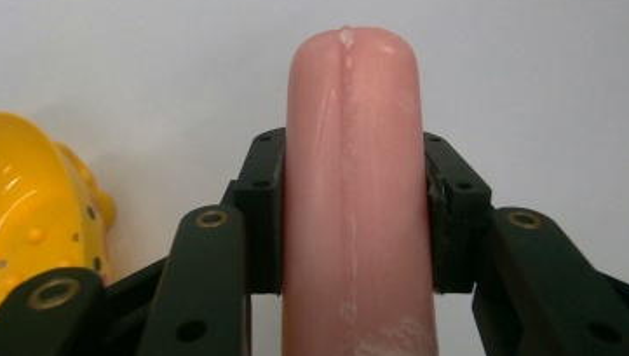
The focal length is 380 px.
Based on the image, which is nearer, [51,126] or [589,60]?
[51,126]

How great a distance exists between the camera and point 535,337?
0.056 meters

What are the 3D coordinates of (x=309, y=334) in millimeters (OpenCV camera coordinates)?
(-1, 31, 75)

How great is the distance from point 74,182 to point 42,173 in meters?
0.032

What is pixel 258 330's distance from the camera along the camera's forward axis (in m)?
0.183

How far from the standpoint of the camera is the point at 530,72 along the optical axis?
0.771ft

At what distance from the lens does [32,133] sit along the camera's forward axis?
0.515ft

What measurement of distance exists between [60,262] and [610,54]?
337 mm

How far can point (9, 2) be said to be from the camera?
9.55 inches

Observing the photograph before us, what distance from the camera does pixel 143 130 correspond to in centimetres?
21.6

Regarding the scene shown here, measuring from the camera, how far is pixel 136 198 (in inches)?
7.99

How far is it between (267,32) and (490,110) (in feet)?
0.486

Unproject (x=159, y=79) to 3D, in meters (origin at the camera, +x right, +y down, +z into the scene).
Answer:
(-0.094, -0.060, 0.228)

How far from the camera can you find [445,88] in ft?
0.756

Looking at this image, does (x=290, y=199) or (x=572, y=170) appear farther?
(x=572, y=170)

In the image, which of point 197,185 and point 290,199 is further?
point 197,185

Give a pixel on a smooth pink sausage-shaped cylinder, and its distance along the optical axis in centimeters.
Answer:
(354,203), 7.8 centimeters

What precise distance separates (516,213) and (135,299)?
0.252 feet
